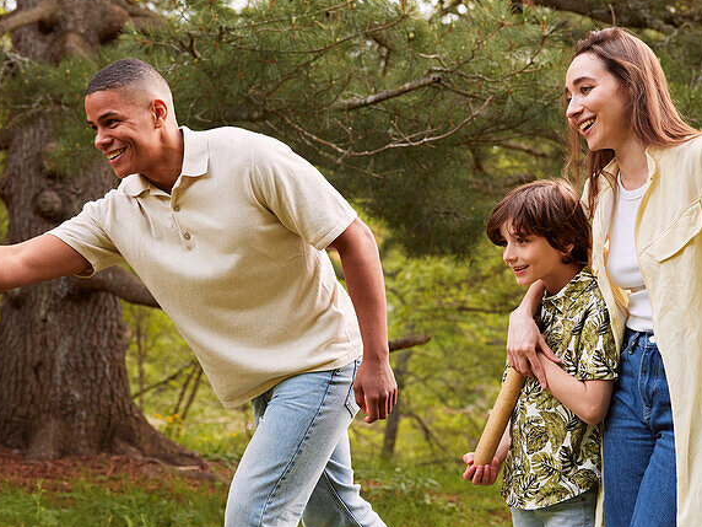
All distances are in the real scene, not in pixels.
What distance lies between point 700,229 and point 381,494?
16.7 ft

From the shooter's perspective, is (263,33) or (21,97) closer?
(263,33)

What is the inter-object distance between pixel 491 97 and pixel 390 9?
692 mm

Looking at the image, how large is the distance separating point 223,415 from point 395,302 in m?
4.33

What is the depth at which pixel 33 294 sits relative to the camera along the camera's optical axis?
7.78 m

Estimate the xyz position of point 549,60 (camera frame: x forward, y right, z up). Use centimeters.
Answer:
(503, 91, 92)

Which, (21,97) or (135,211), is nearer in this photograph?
(135,211)

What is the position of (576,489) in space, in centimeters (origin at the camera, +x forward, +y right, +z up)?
(271, 56, -57)

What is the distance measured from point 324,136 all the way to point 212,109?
65 centimetres

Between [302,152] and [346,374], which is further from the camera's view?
[302,152]

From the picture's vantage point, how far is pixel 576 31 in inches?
260

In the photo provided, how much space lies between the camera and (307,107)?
5.42m

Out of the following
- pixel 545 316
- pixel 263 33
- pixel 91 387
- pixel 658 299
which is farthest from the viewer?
pixel 91 387

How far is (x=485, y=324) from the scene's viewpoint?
41.3 feet

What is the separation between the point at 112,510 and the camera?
6084mm

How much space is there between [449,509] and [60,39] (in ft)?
13.5

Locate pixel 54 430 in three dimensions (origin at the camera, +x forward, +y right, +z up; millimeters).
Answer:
(7551, -2092, -1178)

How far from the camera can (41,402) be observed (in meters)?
7.68

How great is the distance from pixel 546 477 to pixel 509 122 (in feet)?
10.3

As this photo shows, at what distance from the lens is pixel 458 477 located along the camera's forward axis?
8796mm

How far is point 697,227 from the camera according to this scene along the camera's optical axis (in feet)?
7.86

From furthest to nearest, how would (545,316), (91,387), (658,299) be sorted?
(91,387), (545,316), (658,299)

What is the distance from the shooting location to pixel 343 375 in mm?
3232
